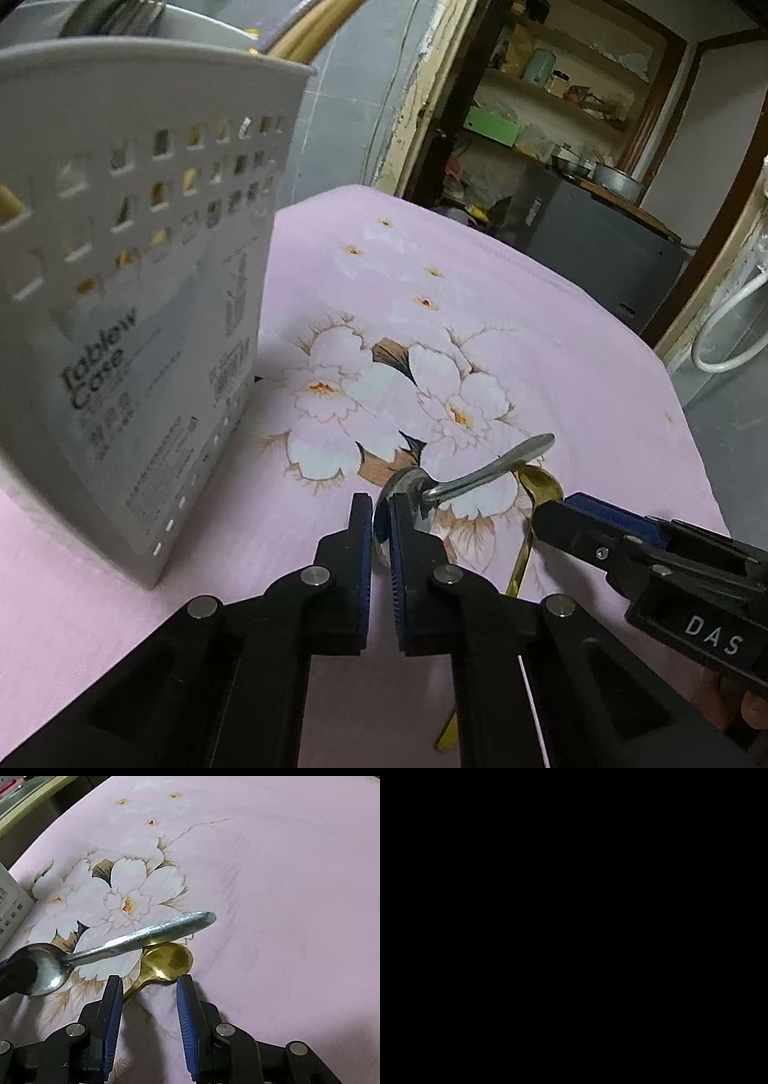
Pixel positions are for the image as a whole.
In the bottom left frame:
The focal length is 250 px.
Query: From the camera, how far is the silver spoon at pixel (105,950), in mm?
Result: Depth: 150 mm.
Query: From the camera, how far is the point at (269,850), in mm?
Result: Depth: 169 mm.
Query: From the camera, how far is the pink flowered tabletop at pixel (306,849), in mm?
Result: Depth: 163 mm.
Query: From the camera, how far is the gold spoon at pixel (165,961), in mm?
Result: Depth: 138 mm.
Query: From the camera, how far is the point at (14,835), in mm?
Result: Depth: 501 mm.
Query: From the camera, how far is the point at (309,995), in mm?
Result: Depth: 111 mm.
